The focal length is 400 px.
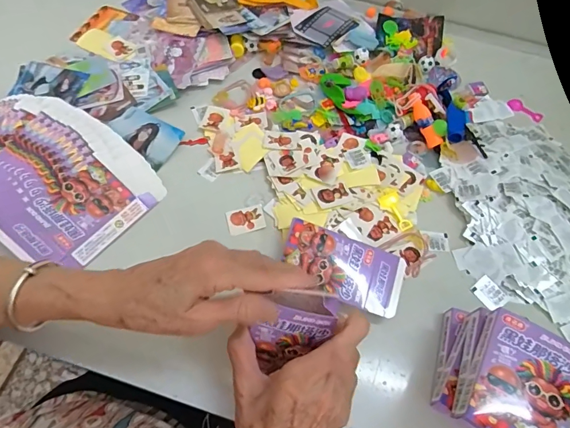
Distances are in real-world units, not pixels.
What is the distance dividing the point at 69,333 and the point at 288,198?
253 mm

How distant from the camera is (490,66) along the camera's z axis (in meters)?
0.603

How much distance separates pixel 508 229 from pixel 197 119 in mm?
385

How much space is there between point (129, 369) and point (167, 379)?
0.119ft

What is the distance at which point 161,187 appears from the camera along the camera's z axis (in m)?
0.456

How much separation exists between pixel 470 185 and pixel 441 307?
150mm

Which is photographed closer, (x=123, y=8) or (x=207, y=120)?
(x=207, y=120)

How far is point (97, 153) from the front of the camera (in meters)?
0.435

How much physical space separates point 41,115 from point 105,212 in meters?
0.137

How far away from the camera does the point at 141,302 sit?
26.3cm

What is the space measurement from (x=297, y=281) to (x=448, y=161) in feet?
0.969

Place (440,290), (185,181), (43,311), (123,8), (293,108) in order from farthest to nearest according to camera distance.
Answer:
1. (123,8)
2. (293,108)
3. (185,181)
4. (440,290)
5. (43,311)

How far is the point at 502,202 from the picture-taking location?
1.449 feet

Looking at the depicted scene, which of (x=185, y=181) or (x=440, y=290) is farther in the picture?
(x=185, y=181)

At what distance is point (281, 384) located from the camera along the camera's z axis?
28.4 cm

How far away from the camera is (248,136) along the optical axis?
1.602 ft

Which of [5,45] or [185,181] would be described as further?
[5,45]

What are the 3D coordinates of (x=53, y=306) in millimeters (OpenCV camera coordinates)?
(-159, 64, 274)

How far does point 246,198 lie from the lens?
1.501 ft

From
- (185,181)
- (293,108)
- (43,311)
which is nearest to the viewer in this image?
(43,311)

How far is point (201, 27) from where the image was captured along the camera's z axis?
0.552 metres

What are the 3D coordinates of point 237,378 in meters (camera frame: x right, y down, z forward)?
(-0.037, 0.127, 0.309)

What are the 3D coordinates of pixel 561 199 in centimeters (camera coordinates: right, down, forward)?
(30.1, -1.6, 43.5)
